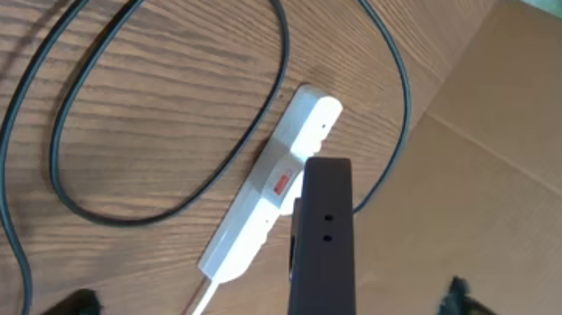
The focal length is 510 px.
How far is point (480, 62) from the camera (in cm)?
75.3
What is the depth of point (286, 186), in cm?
42.7
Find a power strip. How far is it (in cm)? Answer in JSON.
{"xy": [269, 193], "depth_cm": 43.3}
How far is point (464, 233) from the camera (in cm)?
73.8
